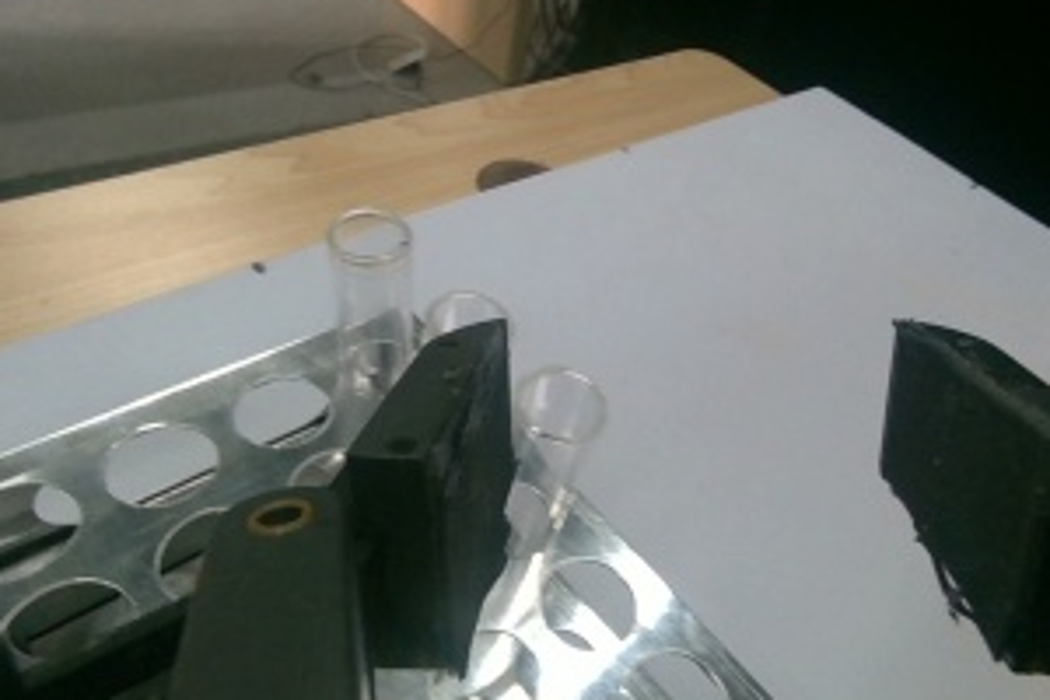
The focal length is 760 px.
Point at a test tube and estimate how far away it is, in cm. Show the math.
Location: (369, 236)
Endpoints: (337, 301), (411, 301)
Size in pixels = 411 - 337 = 74 px
Real size ≈ 1.3 cm
Depth = focal length * real size / size in pixels = 760 * 1.3 / 74 = 13.4 cm
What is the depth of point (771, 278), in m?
0.354
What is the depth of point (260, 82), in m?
1.595
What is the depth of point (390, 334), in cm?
14.9
